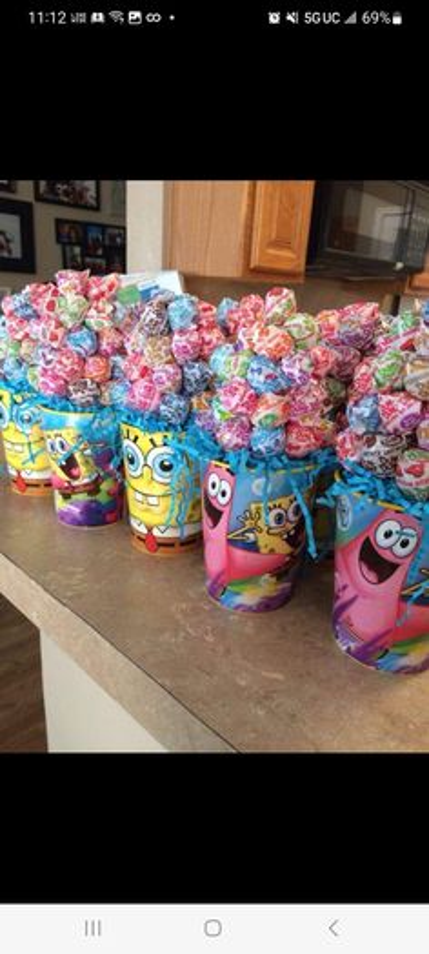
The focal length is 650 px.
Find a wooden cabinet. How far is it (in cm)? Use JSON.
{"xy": [239, 228], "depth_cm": 194.6}
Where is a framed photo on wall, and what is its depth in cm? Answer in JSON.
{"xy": [69, 192], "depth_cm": 309.0}
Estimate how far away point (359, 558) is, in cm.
76.7
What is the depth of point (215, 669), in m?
0.780
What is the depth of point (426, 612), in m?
0.759
